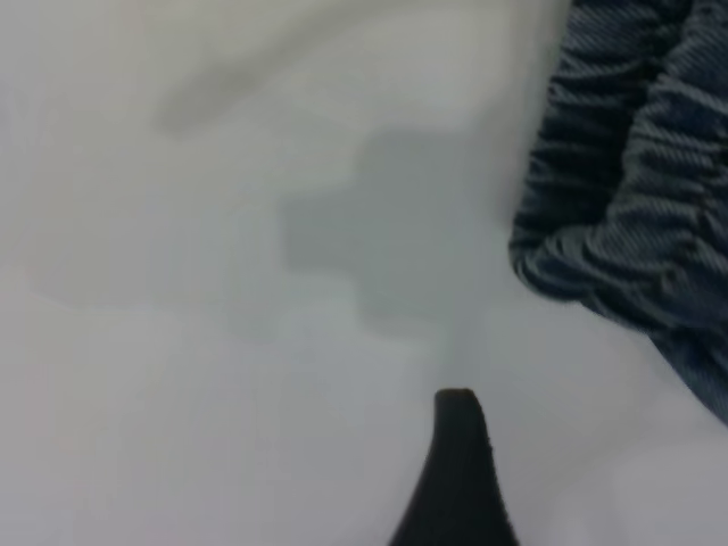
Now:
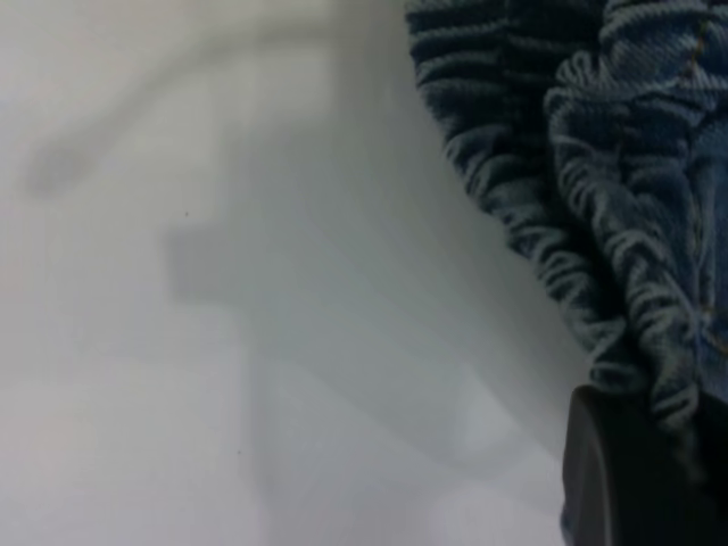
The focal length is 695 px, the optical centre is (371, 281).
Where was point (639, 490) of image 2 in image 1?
on the gripper
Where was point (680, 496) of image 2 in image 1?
on the gripper
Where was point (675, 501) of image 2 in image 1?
on the gripper
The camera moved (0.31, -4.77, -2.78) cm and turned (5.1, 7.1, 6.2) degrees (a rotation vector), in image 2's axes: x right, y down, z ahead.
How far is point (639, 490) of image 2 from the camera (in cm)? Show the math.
In image 1: it moves with the camera, so can't triangulate
Estimated depth ≈ 9.3 cm
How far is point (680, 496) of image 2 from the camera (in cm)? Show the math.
In image 1: it moves with the camera, so can't triangulate
Estimated depth ≈ 9.3 cm
